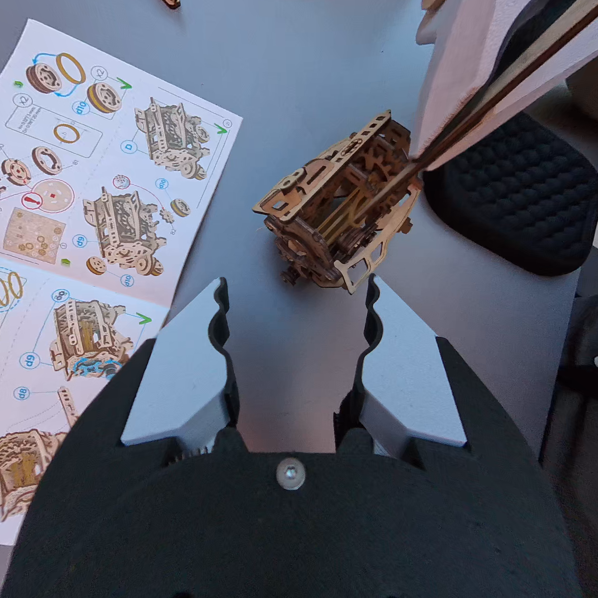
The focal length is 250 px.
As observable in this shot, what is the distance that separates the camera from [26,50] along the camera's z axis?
0.529 ft

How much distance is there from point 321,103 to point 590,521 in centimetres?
37.8

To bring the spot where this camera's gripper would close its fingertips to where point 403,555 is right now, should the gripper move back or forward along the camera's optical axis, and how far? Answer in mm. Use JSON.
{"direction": "back", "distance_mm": 112}

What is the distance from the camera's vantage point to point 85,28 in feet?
0.557

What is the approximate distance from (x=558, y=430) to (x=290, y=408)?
0.809 feet

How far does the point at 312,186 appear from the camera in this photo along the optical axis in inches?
4.80

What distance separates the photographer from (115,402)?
0.068 m

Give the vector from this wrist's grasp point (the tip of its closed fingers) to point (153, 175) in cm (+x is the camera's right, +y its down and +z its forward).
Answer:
(-9.9, -7.0, 1.8)

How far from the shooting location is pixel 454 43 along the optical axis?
0.080 metres

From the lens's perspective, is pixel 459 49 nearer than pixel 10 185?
Yes

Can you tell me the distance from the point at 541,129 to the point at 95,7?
368 millimetres

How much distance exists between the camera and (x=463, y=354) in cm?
22.0

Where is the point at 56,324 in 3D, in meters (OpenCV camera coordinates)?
(-0.147, 0.015, 0.151)

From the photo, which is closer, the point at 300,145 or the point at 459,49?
the point at 459,49

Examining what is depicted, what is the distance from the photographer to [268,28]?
7.83 inches

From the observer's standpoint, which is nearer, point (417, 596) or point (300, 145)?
point (417, 596)

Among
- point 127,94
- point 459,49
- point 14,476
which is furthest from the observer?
point 127,94

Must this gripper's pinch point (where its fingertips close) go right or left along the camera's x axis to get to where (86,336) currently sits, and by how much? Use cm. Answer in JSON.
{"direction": "left", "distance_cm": 13.1}

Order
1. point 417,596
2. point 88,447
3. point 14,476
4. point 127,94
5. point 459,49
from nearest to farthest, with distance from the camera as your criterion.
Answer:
point 417,596
point 88,447
point 459,49
point 14,476
point 127,94

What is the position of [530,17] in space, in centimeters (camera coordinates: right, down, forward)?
(7.7, -9.4, 8.4)

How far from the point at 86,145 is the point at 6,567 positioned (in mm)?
256

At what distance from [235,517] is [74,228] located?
7.48 inches

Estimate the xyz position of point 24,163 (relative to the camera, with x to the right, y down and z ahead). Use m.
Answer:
(-0.169, -0.084, 0.154)

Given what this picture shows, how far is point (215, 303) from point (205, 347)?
2.7 centimetres

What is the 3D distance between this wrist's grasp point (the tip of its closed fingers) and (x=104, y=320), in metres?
0.125

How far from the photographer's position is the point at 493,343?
0.227m

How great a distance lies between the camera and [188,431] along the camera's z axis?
0.206 ft
